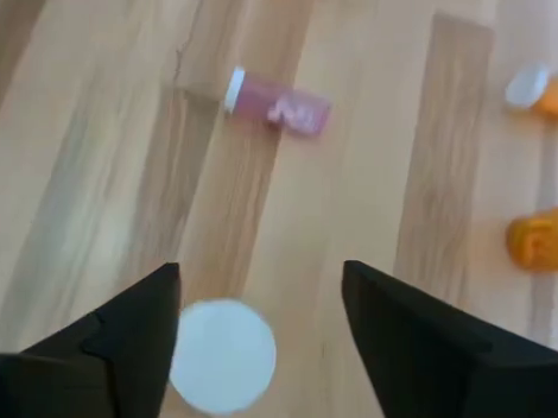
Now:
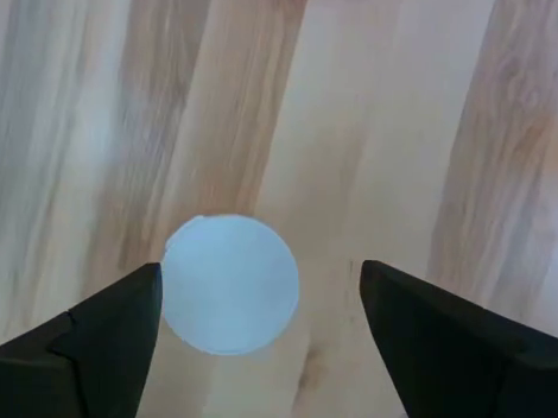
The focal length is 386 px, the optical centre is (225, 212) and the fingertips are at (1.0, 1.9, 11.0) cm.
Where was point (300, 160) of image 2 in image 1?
[278, 261]
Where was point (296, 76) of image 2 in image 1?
[272, 200]
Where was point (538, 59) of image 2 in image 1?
[450, 188]
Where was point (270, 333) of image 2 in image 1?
[252, 394]
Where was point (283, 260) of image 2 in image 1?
[263, 338]
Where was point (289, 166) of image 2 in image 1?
[269, 265]
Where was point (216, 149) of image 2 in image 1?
[211, 251]
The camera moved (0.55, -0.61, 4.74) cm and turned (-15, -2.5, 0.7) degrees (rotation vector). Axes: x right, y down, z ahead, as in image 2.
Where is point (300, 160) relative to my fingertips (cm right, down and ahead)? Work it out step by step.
Same point in image 1: (278, 261)
Lens distortion: small
Corrected for the turn = (278, 261) rotated by (15, 2.5, -0.7) degrees = (295, 159)
Shift in x = 295 − 300 = -5 px, too small to triangulate
Estimated depth ≈ 18.7 cm
Right of the camera = (x − centre x) × depth ÷ focal length = (300 − 225) × 18.7 ÷ 386 = 3.6 cm
Down from the camera = (y − centre y) × depth ÷ focal length = (160 − 212) × 18.7 ÷ 386 = -2.5 cm
Offset = (right, down, depth) − fingertips = (3.6, -2.5, 18.7) − (1.0, 1.9, 11.0) = (2.6, -4.4, 7.7) cm
Between the fingers? no
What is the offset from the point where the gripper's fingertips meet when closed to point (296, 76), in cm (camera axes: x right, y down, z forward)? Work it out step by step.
Same point in image 1: (272, 200)
Lens distortion: small
Corrected for the turn = (272, 200) rotated by (15, 2.5, -0.7) degrees = (291, 94)
Shift in y = 94 − 76 = 18 px
Pixels from centre = 94 − 212 = -118 px
Depth = (focal length × move down − pixels from centre × move ahead) ÷ shift = (386 × (-0.61) − (-118) × 4.74) ÷ 18 = (-235.46 − (-559.32)) ÷ 18 = 323.86 ÷ 18 = 18.0 cm
Right of the camera = (x − centre x) × depth ÷ focal length = (296 − 225) × 18.0 ÷ 386 = 3.3 cm
Down from the camera = (y − centre y) × depth ÷ focal length = (76 − 212) × 18.0 ÷ 386 = -6.3 cm
Offset = (right, down, depth) − fingertips = (3.3, -6.3, 18.0) − (1.0, 1.9, 11.0) = (2.3, -8.2, 7.0) cm
Between the fingers? no
